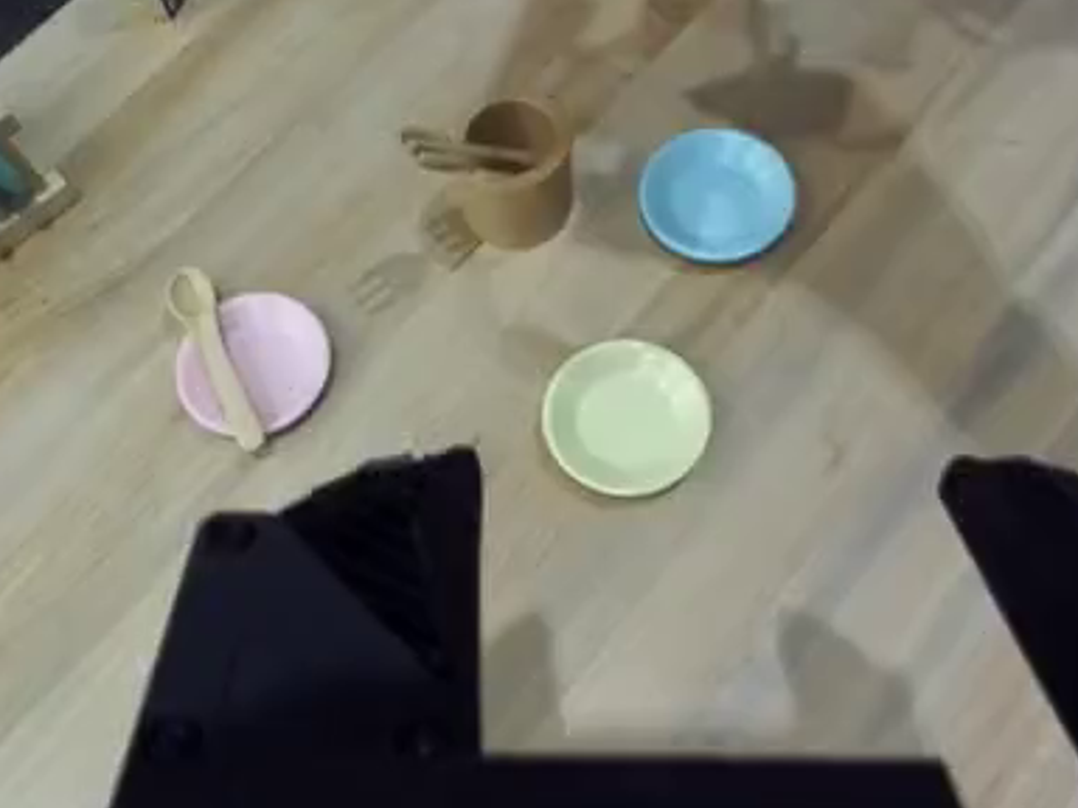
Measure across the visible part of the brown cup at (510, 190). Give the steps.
Physical span ≈ 7.2 cm
Endpoints: (510, 102), (510, 248)
Span in the image = 248 − 102 = 146 px
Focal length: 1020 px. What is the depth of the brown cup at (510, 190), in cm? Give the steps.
Distance = focal length × physical span / span in the image = 1020 × 7.2 / 146 = 50.3 cm
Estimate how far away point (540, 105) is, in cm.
50.3
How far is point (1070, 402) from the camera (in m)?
0.481
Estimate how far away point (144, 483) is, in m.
0.510
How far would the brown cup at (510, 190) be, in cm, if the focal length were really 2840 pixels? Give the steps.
Distance = focal length × physical span / span in the image = 2840 × 7.2 / 146 = 140.1 cm
